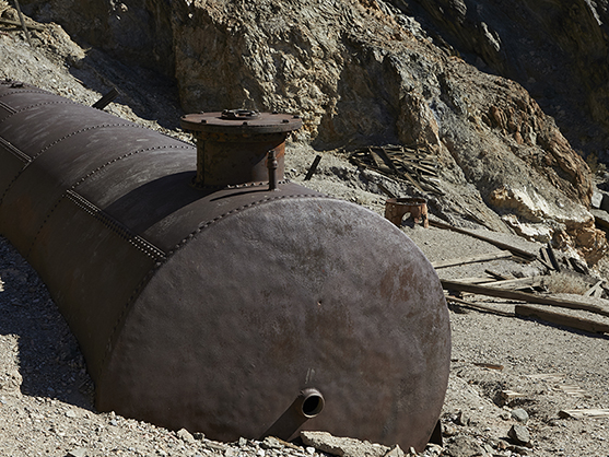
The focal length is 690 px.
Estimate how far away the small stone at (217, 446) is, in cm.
446.1
